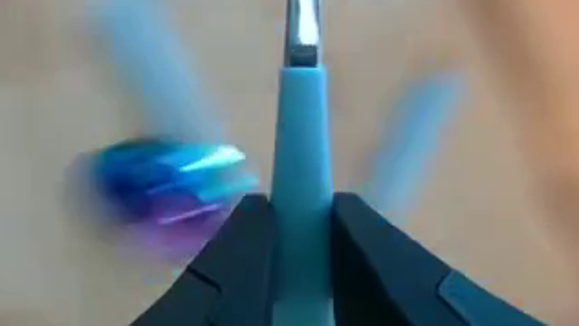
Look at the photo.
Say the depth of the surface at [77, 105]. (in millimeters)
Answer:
243
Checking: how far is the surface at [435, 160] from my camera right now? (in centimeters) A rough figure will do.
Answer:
28
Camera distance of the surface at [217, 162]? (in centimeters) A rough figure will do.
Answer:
24
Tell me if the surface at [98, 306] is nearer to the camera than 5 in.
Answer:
no
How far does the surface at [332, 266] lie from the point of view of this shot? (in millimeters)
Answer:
100
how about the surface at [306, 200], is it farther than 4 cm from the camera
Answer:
yes
